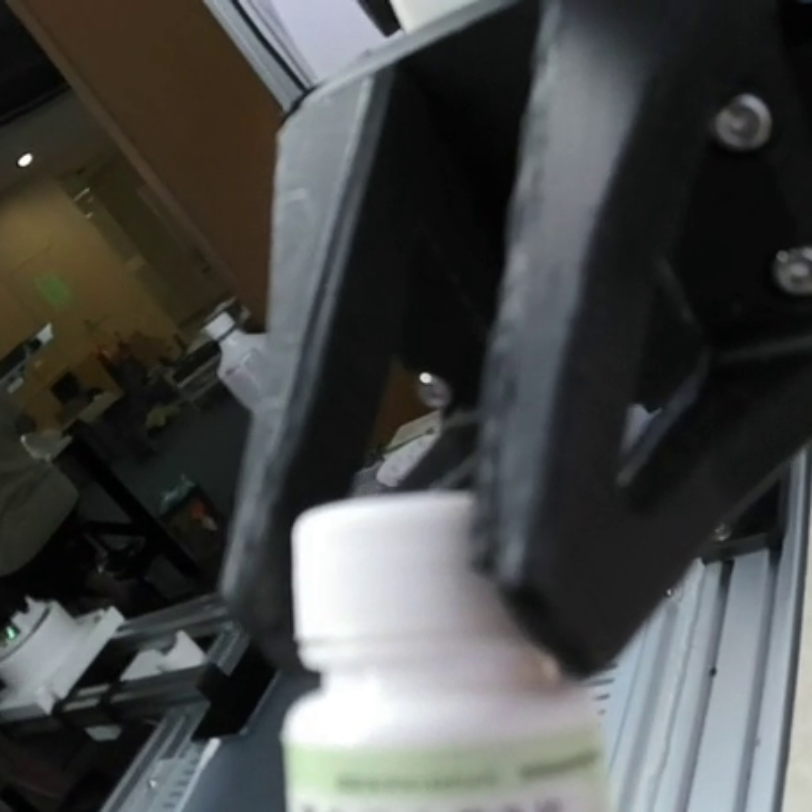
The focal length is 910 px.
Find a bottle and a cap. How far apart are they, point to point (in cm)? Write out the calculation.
Bottle: pixel (442, 741), depth ~ 7.0 cm
Cap: pixel (383, 562), depth ~ 7.3 cm
Difference in the image plane ~ 1.5 cm
Depth difference = 7.3 - 7.0 = 0.3 cm
Total distance = sqrt(difference in the image plane**2 + depth difference**2) = sqrt(1.5**2 + 0.3**2) = 1.5 cm
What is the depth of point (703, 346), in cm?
11.9
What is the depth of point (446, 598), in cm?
7.2
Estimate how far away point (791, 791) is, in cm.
36.2
